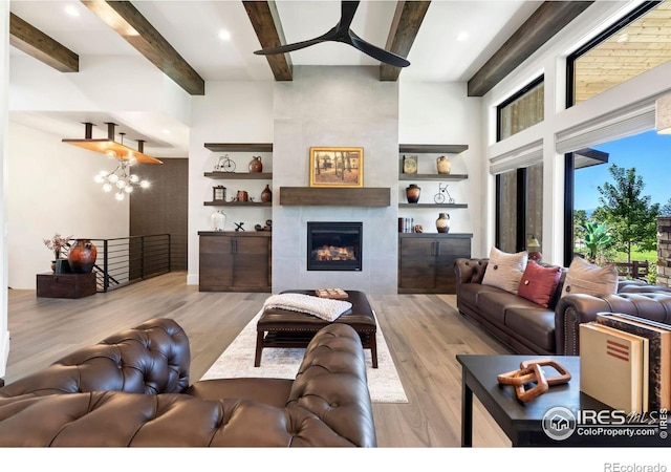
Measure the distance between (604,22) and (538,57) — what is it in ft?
3.48

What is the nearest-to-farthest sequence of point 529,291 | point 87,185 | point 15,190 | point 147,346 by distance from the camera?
point 147,346
point 529,291
point 15,190
point 87,185

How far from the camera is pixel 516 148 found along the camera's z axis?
16.3ft

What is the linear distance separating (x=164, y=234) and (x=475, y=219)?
6907mm

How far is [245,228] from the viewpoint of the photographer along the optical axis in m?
6.11

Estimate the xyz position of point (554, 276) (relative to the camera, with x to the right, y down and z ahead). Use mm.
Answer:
(1952, 360, 3004)

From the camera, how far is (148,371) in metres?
1.29

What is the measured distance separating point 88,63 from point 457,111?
5.97 meters

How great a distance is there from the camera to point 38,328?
358cm

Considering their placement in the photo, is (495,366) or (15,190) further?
(15,190)

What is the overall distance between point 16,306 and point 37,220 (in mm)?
3013

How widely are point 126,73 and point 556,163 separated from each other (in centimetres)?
612

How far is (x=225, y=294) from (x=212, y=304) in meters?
0.72

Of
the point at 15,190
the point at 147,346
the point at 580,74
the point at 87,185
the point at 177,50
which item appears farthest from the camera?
the point at 87,185

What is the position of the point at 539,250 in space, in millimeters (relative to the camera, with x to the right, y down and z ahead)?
(2836, 197, 4680)

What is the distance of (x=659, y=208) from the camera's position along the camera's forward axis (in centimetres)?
306

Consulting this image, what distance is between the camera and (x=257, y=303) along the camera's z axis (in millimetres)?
4809

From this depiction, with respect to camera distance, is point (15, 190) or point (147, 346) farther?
point (15, 190)

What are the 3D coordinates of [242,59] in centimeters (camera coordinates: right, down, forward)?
(-141, -269, 513)

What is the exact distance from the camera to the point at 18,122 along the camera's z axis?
6.00 metres

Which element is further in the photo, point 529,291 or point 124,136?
point 124,136

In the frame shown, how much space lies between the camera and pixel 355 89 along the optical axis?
5484mm

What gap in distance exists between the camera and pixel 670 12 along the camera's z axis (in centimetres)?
283
